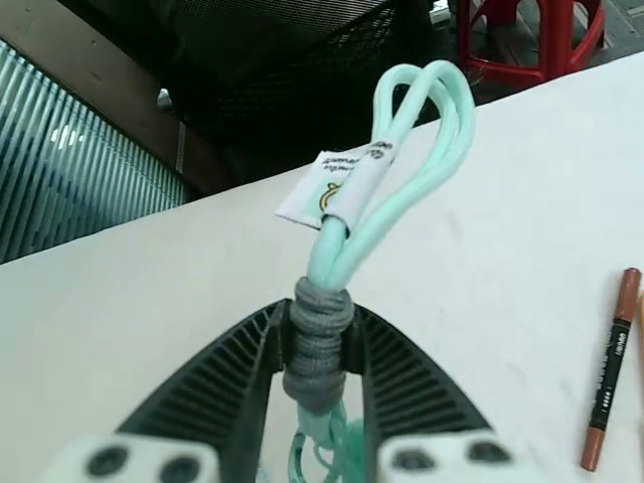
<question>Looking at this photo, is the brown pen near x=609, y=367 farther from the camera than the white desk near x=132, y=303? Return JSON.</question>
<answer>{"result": false}</answer>
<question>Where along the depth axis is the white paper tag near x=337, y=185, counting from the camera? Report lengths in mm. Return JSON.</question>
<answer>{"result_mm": 143}</answer>
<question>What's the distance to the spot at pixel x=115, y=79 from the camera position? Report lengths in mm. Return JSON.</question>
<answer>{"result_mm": 1400}</answer>
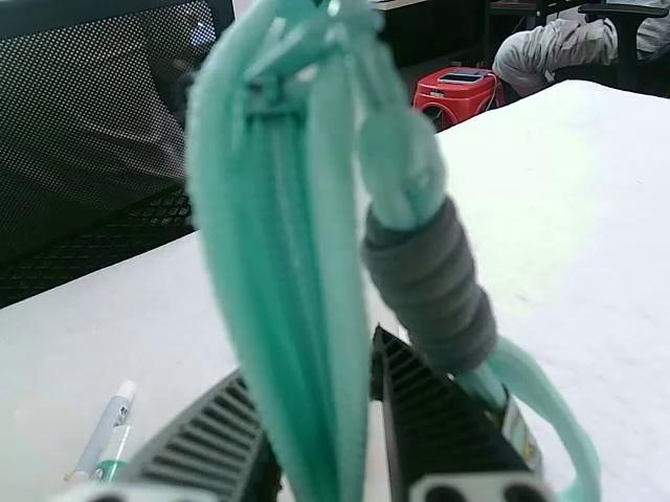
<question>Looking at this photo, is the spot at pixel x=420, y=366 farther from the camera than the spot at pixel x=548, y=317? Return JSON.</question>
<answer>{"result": false}</answer>
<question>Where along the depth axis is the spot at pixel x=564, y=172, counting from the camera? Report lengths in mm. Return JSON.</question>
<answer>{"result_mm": 450}</answer>
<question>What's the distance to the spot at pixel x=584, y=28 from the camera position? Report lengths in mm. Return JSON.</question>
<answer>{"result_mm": 1653}</answer>
